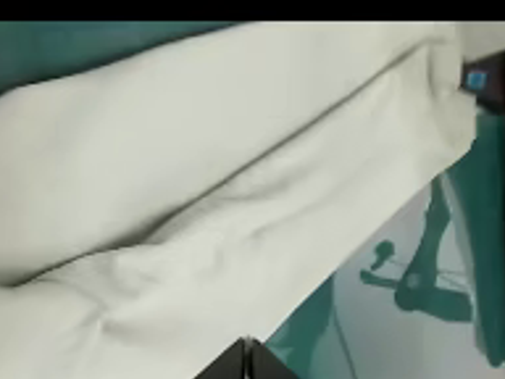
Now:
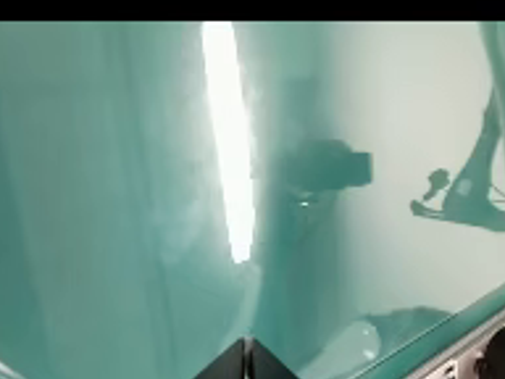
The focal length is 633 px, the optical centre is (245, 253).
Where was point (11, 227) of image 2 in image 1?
out of view
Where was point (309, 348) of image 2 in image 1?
out of view
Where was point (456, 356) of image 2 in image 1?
out of view
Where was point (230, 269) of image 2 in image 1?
out of view
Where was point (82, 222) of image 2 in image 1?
out of view
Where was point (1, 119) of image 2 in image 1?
out of view
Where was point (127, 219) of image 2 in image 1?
out of view
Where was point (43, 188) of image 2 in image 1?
out of view
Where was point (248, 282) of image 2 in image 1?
out of view
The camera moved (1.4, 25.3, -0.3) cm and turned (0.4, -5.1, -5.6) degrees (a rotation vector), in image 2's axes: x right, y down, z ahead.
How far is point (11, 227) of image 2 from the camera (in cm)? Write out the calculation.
Match in image 1: out of view, so can't triangulate
Depth ≈ 32.2 cm
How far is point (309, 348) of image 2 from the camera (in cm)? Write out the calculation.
Match in image 1: out of view, so can't triangulate
Depth ≈ 49.0 cm
